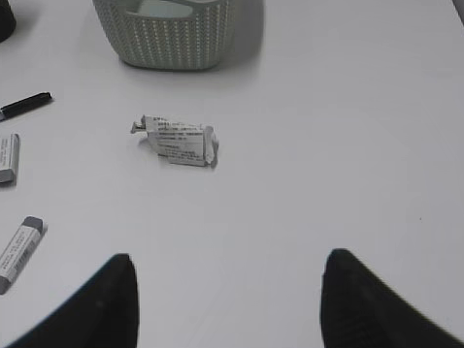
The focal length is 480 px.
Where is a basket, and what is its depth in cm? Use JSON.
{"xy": [165, 18], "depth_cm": 46.4}
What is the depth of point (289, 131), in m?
0.477
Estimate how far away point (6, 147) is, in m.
0.445
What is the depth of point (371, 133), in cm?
47.6
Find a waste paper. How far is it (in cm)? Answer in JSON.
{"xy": [178, 140], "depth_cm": 42.6}
